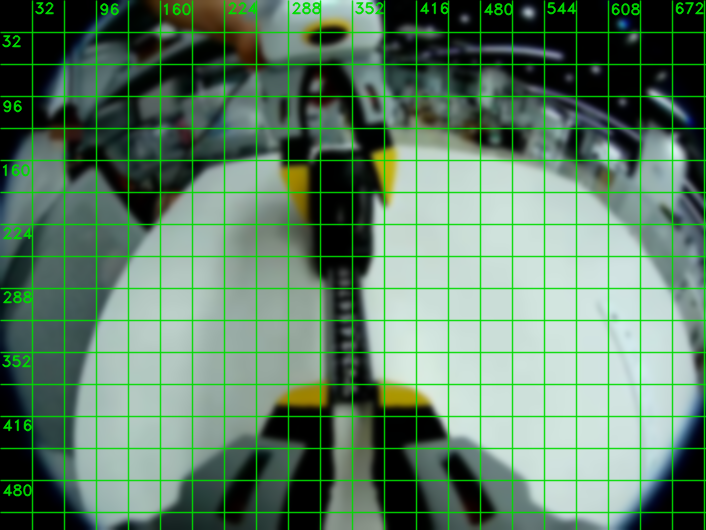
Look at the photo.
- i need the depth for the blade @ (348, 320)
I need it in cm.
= 14.0
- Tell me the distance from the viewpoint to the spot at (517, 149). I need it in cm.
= 342.4
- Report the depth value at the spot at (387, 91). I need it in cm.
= 14.0
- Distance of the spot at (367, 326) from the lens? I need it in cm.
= 15.5
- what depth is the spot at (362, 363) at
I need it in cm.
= 12.2
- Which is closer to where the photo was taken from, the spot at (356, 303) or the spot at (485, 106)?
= spot at (356, 303)
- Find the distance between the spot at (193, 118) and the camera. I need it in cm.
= 65.3
